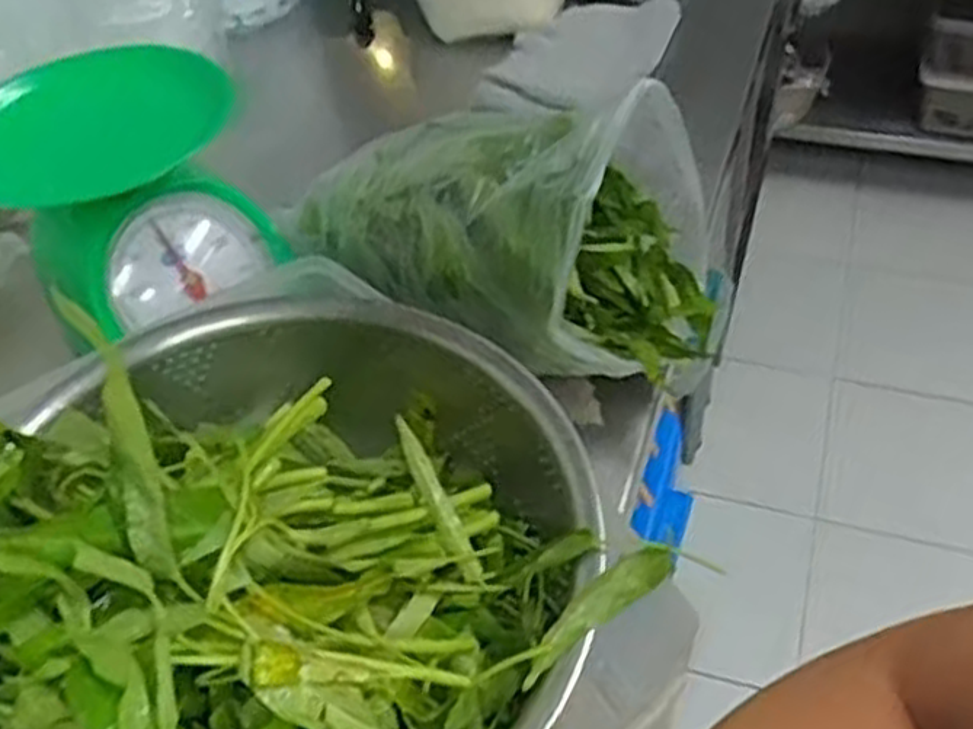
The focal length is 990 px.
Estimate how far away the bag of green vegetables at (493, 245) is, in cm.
56.1
